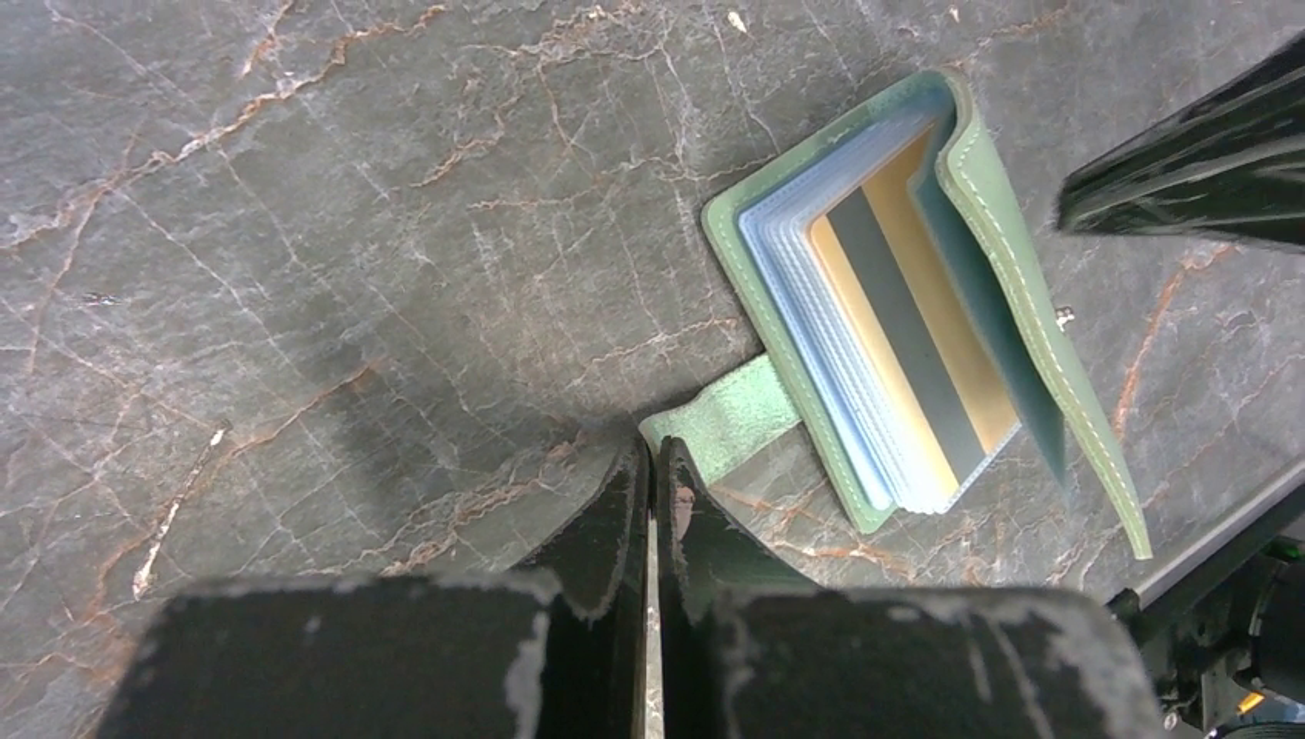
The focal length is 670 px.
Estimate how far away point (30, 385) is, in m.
0.109
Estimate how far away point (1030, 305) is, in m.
0.121
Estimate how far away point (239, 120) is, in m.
0.117
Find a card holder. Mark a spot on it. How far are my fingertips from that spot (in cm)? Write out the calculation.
Where the fingertips would meet: at (654, 455), depth ≈ 14.9 cm
Card holder: at (1053, 385), depth ≈ 12.9 cm
Ahead = object depth - fingertip depth = 12.9 - 14.9 = -2.0 cm
Right of the fingertips ≈ 7.8 cm
Down from the fingertips ≈ -1.6 cm
Distance = √(ahead² + right² + down²) = √((-2.0)² + 7.8² + (-1.6)²) = 8.2 cm
